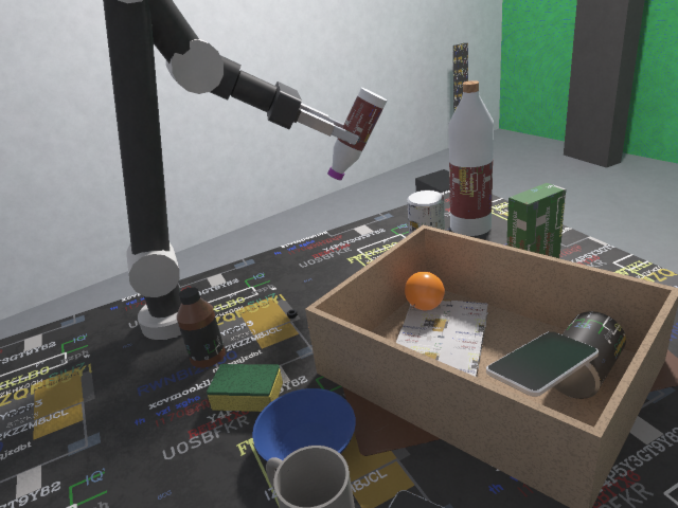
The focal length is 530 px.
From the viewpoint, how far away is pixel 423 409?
67.3 cm

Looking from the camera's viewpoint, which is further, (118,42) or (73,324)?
(73,324)

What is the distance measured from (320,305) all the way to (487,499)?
1.070 ft

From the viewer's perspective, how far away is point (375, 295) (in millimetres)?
864

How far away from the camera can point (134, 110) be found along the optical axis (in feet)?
2.556

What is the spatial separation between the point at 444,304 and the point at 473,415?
0.297 m

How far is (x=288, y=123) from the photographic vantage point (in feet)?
2.875

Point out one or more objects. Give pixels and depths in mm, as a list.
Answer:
- mug (311, 478): 587 mm
- bowl (303, 423): 721 mm
- book (447, 333): 823 mm
- sponge (245, 386): 752 mm

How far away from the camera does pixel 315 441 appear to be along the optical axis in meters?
0.691

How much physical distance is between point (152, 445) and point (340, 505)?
332 mm

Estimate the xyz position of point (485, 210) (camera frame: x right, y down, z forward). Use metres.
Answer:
(0.308, -0.092, 1.111)

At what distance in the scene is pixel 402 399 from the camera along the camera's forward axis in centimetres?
69.4

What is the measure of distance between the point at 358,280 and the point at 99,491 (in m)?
0.447

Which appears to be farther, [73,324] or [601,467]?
[73,324]

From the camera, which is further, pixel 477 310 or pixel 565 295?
pixel 477 310

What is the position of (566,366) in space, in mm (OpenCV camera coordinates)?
(269, 134, 627)

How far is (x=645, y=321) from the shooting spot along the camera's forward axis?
73.3 cm

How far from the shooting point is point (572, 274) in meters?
0.776
